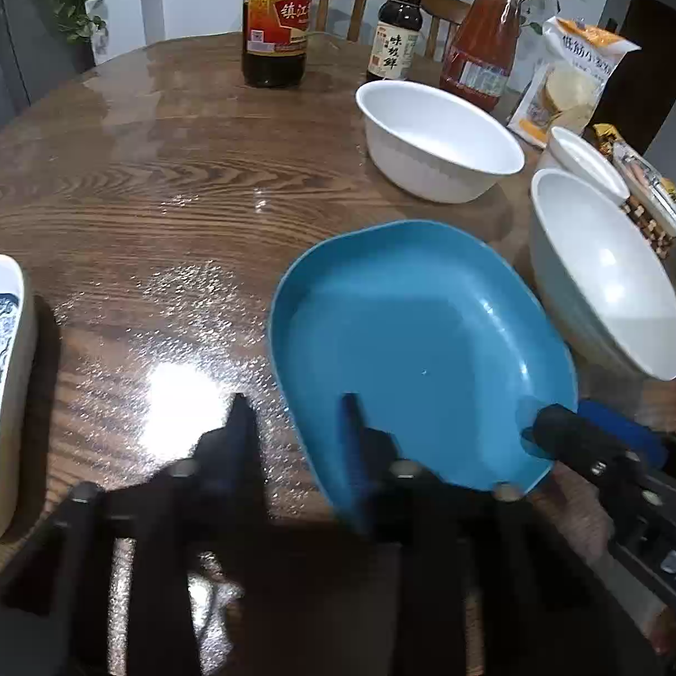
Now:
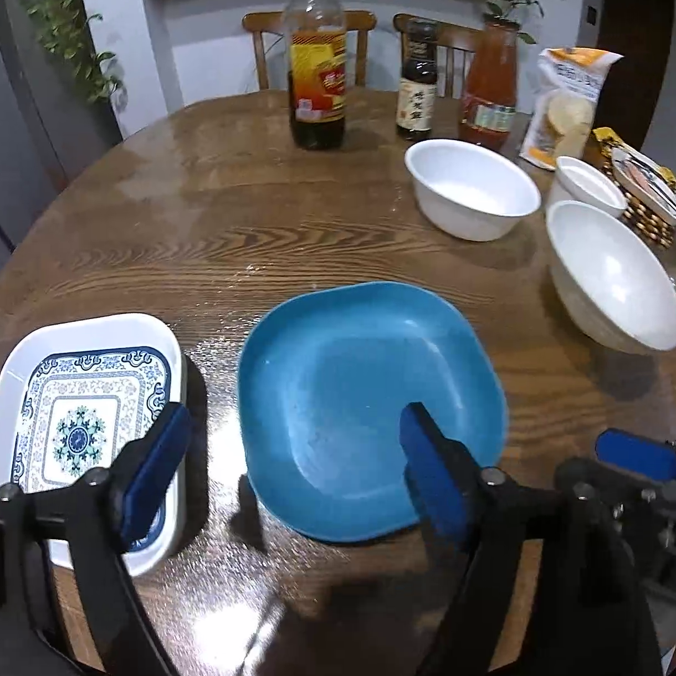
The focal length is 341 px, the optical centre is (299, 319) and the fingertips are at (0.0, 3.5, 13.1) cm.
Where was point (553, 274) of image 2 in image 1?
[532, 255]
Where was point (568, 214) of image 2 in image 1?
[557, 187]
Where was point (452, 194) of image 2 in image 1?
[410, 137]
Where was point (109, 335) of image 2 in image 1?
out of view
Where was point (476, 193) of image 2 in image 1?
[442, 142]
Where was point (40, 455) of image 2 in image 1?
out of view
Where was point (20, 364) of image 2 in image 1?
out of view
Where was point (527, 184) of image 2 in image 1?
[509, 140]
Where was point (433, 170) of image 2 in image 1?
[389, 111]
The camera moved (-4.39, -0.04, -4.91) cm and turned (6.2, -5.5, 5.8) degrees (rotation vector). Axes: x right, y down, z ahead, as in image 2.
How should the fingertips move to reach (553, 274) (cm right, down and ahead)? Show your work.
In image 1: (532, 255)
Lens distortion: too large to triangulate
Depth by eye ≈ 18.1 cm
Right of the camera ≈ 17.1 cm
Down from the camera ≈ -3.0 cm
From the fingertips = (right, down, depth) - fingertips = (17.1, -3.0, 18.1) - (0.0, 3.5, 13.1) = (17.1, -6.5, 5.0) cm
Is that point where the fingertips would close? no
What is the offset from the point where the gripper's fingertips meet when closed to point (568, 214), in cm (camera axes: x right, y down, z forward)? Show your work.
In image 1: (557, 187)
Lens distortion: too large to triangulate
Depth by eye ≈ 19.9 cm
Right of the camera ≈ 21.5 cm
Down from the camera ≈ -8.3 cm
From the fingertips = (right, down, depth) - fingertips = (21.5, -8.3, 19.9) - (0.0, 3.5, 13.1) = (21.5, -11.8, 6.8) cm
Is that point where the fingertips would close? no
